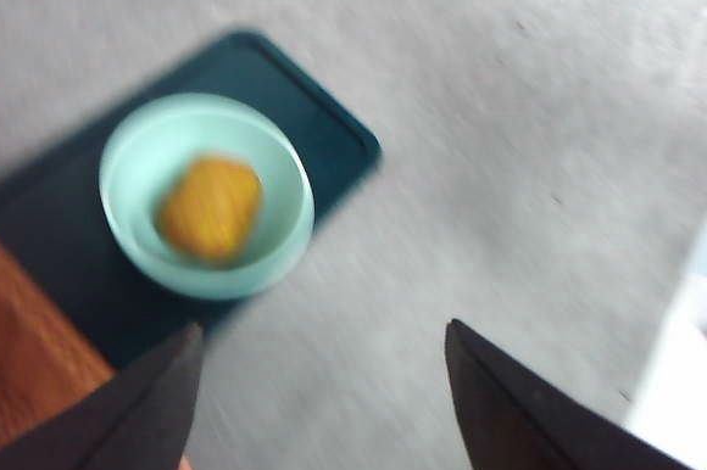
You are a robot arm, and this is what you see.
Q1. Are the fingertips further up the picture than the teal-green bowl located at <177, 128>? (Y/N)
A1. N

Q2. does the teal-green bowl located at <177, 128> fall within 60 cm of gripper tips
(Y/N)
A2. Y

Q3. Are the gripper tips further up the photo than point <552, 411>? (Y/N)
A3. Y

